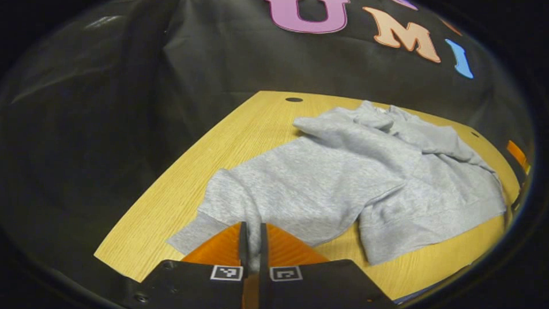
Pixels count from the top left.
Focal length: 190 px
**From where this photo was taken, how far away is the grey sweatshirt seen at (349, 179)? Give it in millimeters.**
203

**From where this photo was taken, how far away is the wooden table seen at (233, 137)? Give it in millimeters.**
315

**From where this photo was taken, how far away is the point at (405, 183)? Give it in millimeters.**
174

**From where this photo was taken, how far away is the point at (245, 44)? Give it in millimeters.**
611

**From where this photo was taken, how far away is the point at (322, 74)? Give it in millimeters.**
685

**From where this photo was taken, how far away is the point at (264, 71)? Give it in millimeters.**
690

